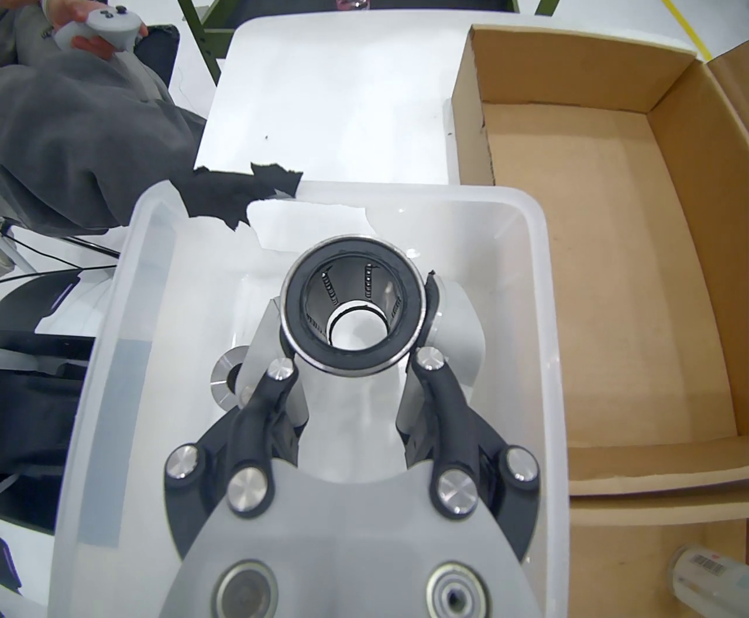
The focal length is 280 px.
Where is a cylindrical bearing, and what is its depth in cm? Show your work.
Position in the image: (352, 355)
Edges: (281, 306), (426, 306)
Size in pixels = 426 - 281 = 145 px
Actual size ≈ 5.3 cm
Depth = focal length × actual size / size in pixels = 280 × 5.3 / 145 = 10.2 cm
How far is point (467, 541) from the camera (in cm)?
5.0
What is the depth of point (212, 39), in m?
0.53
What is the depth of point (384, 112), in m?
0.27
